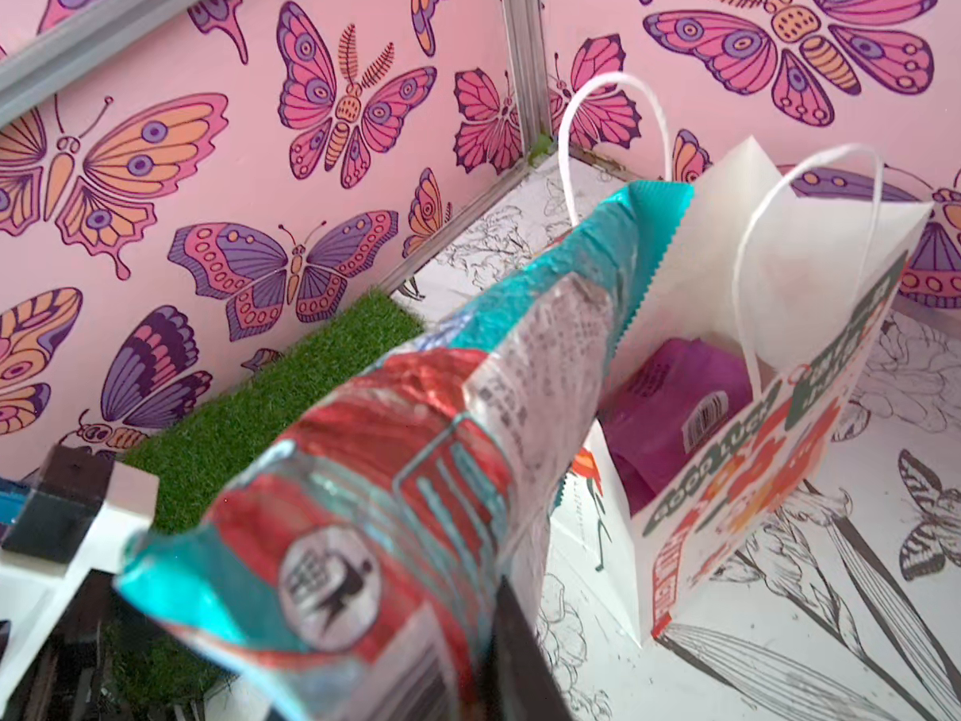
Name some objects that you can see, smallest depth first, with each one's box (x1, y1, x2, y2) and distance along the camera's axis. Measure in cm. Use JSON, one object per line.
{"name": "purple snack bag", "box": [598, 338, 752, 512], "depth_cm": 35.6}
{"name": "green artificial grass mat", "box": [112, 291, 423, 708], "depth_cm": 61.6}

